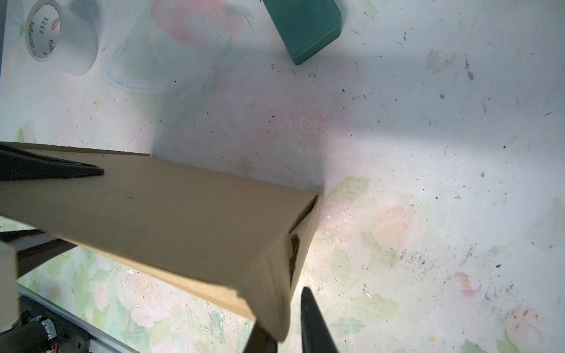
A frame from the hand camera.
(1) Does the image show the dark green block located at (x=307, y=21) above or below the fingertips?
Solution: above
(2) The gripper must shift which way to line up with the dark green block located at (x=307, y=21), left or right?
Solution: right
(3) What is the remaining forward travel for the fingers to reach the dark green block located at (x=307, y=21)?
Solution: 9.1 in
